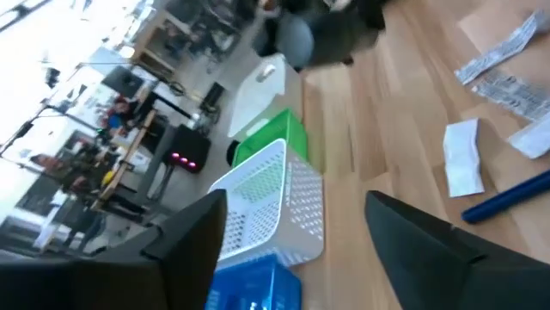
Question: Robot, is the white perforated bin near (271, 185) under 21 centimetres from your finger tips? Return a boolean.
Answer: False

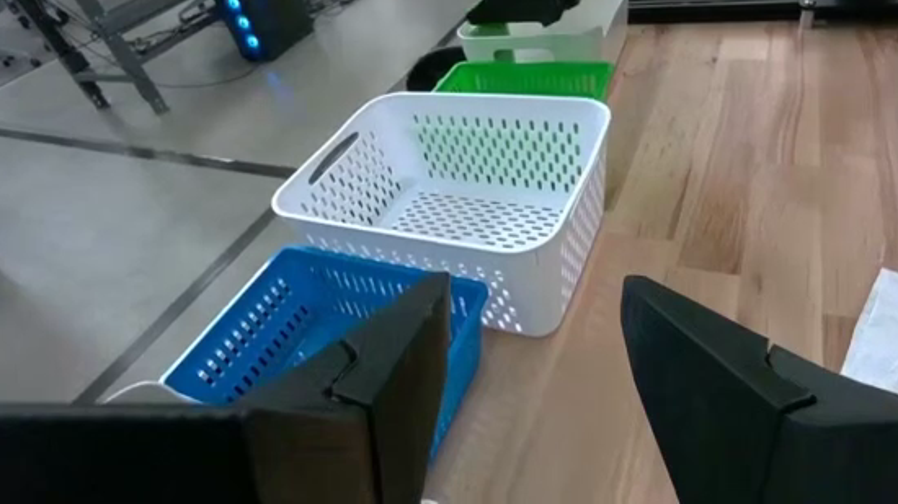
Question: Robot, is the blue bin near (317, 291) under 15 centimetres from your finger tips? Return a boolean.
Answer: False

